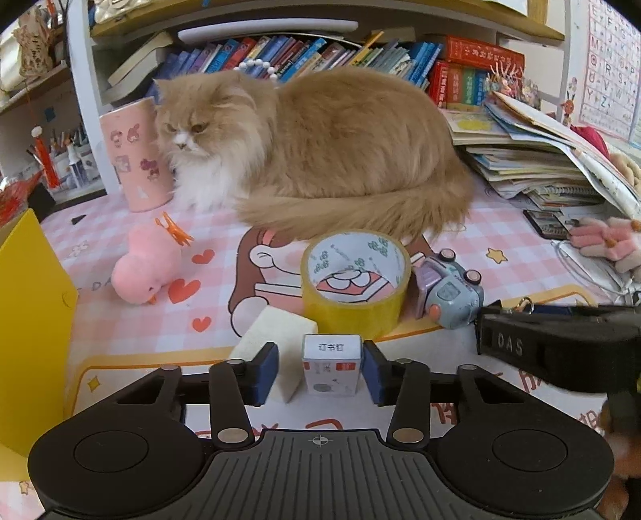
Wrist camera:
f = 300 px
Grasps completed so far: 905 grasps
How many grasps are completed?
905 grasps have been completed so far.
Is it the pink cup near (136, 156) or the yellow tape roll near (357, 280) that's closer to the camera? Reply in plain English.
The yellow tape roll, I think.
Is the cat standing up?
No, it's lying down
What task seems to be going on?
Gripping a small white box
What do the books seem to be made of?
The books seem to be made of paper.
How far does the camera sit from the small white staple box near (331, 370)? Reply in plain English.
Around 5.7 inches.
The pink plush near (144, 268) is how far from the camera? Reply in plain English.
Somewhere near 8.9 inches.
